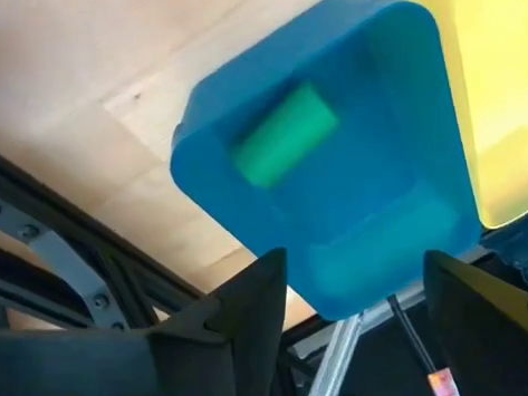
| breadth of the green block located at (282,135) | 30 millimeters. |
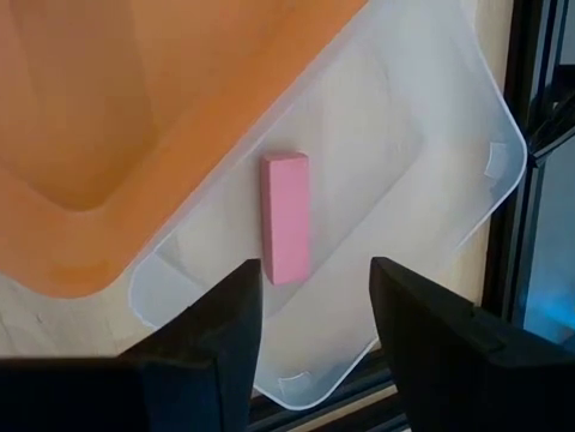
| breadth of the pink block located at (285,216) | 27 millimeters. |
